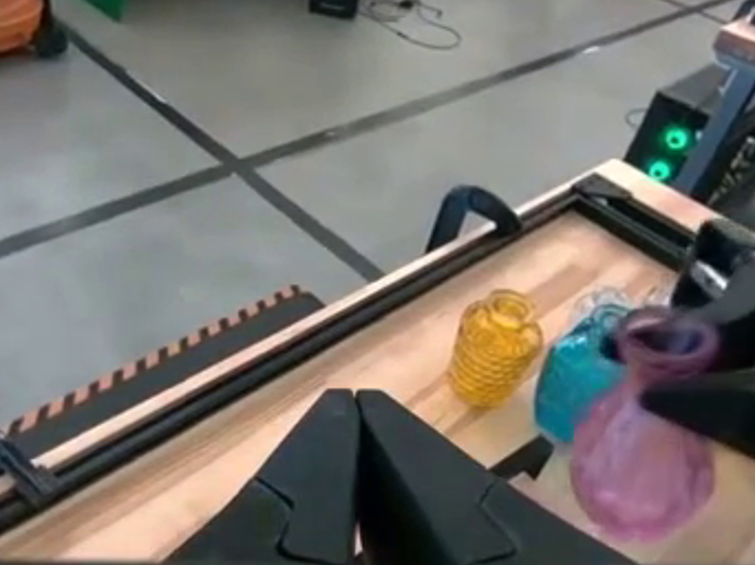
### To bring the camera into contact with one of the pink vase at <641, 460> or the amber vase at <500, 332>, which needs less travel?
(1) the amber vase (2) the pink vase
(2) the pink vase

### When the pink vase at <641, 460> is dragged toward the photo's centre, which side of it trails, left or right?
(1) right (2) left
(1) right

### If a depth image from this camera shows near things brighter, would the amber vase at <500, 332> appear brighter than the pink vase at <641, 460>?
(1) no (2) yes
(1) no

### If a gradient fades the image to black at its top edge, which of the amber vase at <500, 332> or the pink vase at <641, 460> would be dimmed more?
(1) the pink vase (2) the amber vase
(2) the amber vase

